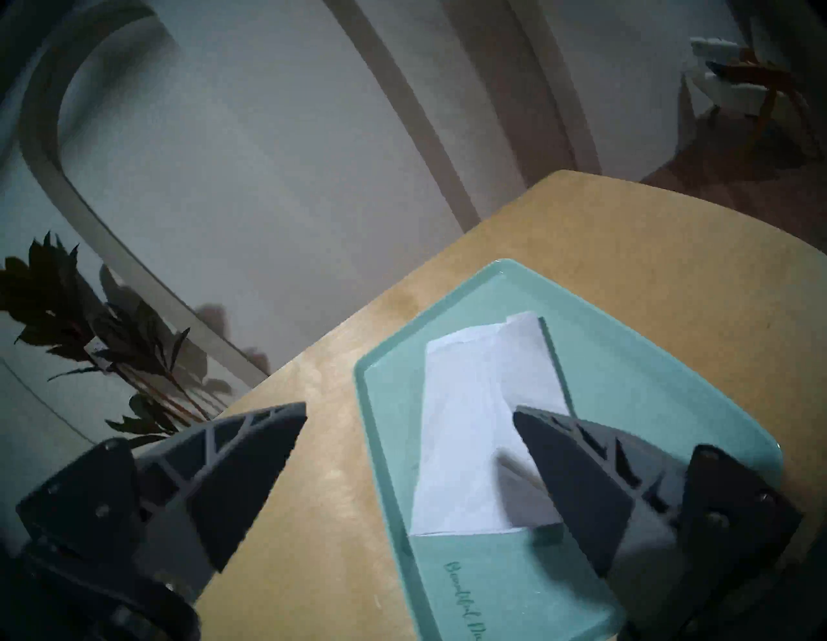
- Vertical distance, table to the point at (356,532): 0.00 m
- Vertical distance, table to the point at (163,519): 0.21 m
